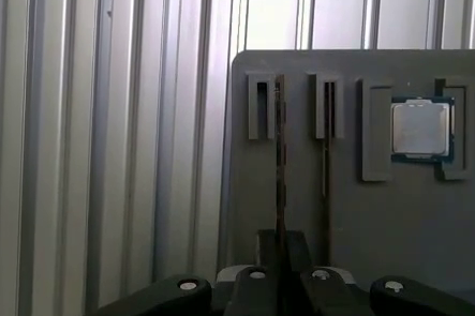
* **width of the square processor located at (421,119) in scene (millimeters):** 33
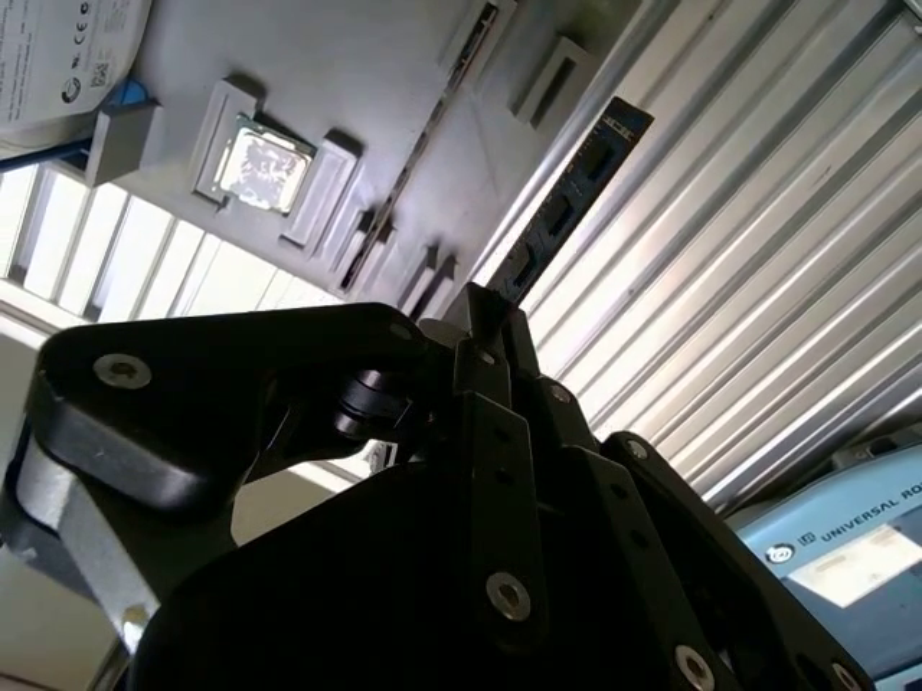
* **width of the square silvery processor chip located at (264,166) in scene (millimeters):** 35
